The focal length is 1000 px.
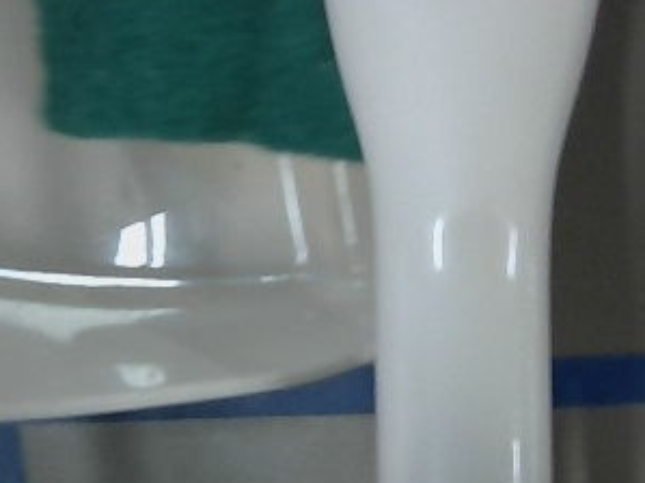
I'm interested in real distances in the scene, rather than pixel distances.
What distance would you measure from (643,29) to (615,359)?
0.199 feet

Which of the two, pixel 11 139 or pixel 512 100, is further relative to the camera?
pixel 11 139

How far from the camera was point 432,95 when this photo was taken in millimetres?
125

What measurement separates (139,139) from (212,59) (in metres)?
0.02

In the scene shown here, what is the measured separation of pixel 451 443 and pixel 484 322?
16 millimetres

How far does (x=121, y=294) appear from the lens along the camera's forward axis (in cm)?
19.3

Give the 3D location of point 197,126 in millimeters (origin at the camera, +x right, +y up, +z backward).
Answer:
(-22, 21, -182)

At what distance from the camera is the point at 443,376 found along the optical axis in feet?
0.42

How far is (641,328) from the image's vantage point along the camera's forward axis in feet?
0.61

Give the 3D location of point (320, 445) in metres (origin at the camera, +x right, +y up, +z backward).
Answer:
(0.000, -0.040, -0.197)

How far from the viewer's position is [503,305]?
12.7 cm

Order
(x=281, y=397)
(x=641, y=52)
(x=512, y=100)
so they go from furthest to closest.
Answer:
(x=281, y=397) → (x=641, y=52) → (x=512, y=100)

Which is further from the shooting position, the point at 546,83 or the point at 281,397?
the point at 281,397

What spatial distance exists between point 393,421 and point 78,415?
0.09 metres

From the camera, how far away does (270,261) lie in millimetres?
186

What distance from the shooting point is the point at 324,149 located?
0.591ft

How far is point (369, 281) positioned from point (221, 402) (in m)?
0.04

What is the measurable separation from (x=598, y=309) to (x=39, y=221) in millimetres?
106

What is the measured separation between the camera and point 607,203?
18.1cm

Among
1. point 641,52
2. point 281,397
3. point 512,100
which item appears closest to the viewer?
point 512,100

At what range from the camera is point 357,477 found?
198 millimetres

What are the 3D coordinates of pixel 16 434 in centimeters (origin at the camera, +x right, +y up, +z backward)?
(-6.2, -3.9, -20.4)

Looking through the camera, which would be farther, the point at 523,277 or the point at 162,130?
the point at 162,130
